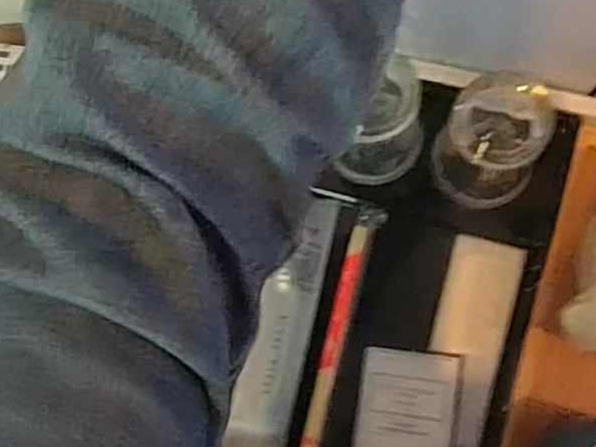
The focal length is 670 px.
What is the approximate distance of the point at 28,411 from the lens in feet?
0.536

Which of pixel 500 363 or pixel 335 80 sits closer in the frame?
pixel 335 80

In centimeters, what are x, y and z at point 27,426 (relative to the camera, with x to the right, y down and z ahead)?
(-6.7, 5.0, 16.2)

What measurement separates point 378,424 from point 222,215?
33.9cm

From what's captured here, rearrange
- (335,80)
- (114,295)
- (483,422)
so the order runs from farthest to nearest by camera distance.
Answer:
(483,422)
(335,80)
(114,295)

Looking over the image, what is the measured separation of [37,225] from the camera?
6.88 inches

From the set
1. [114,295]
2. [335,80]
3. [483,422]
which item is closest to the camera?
[114,295]

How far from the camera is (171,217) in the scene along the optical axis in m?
0.186

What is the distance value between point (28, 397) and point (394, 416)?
375 mm

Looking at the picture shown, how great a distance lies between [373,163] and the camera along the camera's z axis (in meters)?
0.538

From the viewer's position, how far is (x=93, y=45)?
0.179m

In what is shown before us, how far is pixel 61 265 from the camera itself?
17.1cm

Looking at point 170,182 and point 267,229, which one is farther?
point 267,229

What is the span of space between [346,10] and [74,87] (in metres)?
0.083

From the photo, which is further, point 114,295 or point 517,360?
point 517,360

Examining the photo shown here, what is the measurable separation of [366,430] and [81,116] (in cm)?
38.5

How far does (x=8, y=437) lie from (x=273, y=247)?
108 mm

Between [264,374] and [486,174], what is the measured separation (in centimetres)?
22.7

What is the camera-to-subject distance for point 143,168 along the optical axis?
182mm

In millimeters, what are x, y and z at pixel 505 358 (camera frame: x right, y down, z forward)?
(158, 103, 498)

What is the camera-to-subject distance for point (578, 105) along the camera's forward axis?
52.3 cm

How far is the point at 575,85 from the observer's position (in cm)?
51.6

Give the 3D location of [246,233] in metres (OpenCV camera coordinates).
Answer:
(-0.017, 0.003, 0.219)
